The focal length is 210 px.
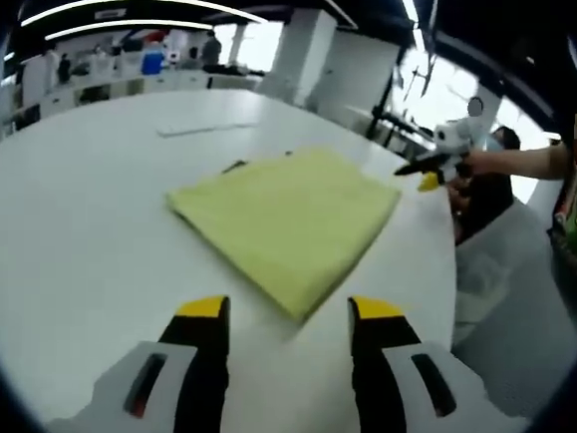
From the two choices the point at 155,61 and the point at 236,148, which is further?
the point at 155,61

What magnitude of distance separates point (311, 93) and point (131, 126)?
4505mm

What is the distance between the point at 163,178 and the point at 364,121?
91.06 inches

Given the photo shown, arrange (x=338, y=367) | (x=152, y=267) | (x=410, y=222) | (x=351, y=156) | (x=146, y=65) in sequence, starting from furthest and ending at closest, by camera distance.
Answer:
(x=146, y=65) → (x=351, y=156) → (x=410, y=222) → (x=152, y=267) → (x=338, y=367)

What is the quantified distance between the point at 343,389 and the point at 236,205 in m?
0.221

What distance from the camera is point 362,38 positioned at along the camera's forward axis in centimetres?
334.1

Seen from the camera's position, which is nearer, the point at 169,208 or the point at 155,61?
the point at 169,208

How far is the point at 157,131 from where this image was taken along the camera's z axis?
37.9 cm

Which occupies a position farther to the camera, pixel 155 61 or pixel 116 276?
pixel 155 61

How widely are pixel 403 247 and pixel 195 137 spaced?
1.433 ft

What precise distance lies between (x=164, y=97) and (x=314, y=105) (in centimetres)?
413.6

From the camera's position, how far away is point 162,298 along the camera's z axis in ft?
0.457

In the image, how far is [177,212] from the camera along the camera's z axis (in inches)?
8.56

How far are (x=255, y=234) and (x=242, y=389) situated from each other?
150 mm

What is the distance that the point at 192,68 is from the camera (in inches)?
122.95

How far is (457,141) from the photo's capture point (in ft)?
0.995

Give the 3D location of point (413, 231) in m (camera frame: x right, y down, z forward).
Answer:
(0.213, 0.028, 0.318)

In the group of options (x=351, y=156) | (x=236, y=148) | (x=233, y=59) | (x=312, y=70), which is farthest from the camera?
(x=233, y=59)

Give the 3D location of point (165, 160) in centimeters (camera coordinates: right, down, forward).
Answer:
(-20.0, -9.1, 29.6)

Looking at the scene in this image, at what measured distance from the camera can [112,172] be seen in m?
0.236

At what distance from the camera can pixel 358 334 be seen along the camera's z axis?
0.083 metres

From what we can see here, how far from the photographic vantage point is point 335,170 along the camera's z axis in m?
0.411

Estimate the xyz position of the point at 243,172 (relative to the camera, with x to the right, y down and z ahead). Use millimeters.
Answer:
(-68, -67, 312)
